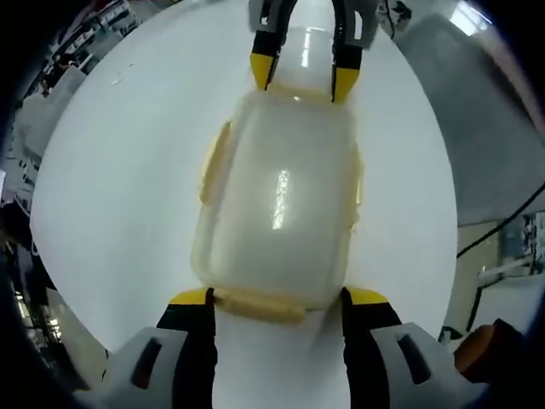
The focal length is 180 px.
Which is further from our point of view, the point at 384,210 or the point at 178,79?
the point at 178,79

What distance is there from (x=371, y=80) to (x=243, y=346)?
325mm

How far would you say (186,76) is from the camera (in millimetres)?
178

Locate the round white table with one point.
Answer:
(111, 169)

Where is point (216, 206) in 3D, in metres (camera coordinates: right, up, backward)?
(-0.048, -0.001, -0.135)

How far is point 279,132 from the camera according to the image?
0.146 metres

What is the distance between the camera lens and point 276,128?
14.8 centimetres

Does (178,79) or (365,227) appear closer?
(365,227)

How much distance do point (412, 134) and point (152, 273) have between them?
30.7 centimetres

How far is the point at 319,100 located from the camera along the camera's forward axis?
15.5cm

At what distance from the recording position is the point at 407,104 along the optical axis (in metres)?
0.166

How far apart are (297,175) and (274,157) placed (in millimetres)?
24

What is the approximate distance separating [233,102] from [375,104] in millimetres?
159

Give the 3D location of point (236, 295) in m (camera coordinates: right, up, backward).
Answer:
(-0.029, -0.062, -0.112)

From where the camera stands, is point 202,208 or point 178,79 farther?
point 178,79

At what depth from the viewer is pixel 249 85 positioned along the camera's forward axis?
16.7 centimetres

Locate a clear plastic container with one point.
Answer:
(277, 213)

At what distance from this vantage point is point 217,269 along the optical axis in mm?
119

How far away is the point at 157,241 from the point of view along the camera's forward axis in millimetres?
133
